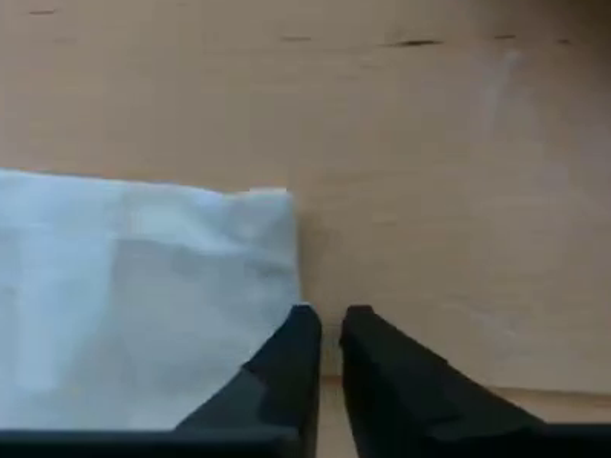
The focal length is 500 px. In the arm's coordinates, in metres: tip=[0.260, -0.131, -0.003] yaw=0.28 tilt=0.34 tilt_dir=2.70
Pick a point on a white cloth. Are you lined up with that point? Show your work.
White cloth: pixel (34, 300)
Where the gripper would land: (347, 325)
Error right in the image: about -0.079 m
Error up in the image: about 0.001 m
Image right, in the arm's axes = (cos(yaw), sin(yaw)) = (cos(0.28), sin(0.28)) = (0.961, 0.276)
Image up, in the arm's axes = (-sin(yaw), cos(yaw)) = (-0.276, 0.961)
Move = error right * image right + error up * image up = -0.079 * (0.961, 0.276) + 0.001 * (-0.276, 0.961) = (-0.076, -0.021) m
New position = tip + move = (0.260, -0.131) + (-0.076, -0.021) = (0.184, -0.152) m
Length of the move = sqrt((-0.076)^2 + (-0.021)^2) = 0.079 m
Lined up (within 0.02 m)? 0.079 >= 0.02, so no
